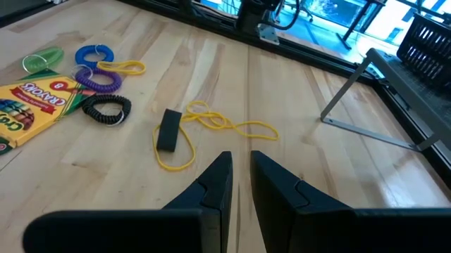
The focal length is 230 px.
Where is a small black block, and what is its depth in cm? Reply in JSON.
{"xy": [166, 141], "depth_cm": 25.0}
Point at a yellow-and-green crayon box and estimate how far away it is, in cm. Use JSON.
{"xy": [46, 95], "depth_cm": 24.5}
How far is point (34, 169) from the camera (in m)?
0.198
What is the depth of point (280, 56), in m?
0.552
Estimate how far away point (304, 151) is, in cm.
32.7
